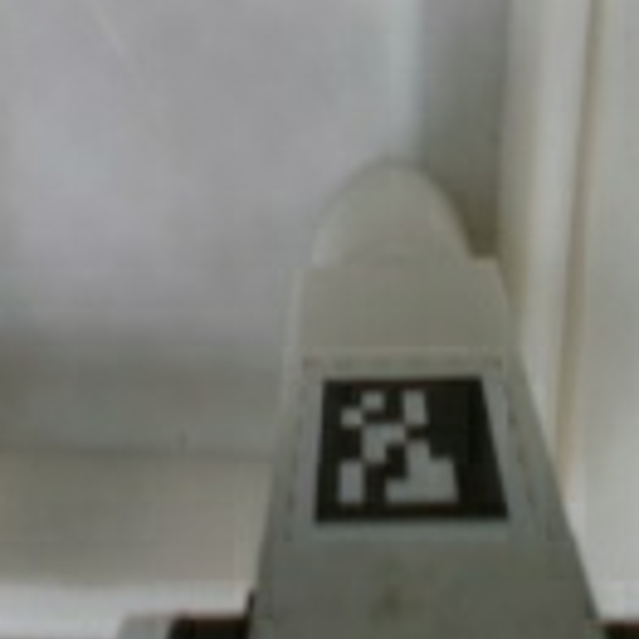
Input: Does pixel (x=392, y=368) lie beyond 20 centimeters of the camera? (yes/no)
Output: no
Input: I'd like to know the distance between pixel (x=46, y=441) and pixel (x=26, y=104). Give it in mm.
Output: 38 millimeters
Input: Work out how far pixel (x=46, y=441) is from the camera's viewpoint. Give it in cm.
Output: 15.7 centimeters or so.
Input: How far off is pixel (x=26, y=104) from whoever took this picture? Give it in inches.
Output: Maybe 5.6 inches.
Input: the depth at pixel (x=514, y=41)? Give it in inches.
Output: Depth: 5.2 inches.
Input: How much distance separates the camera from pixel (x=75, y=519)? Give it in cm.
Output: Pixel (x=75, y=519) sits about 14.8 centimeters away.
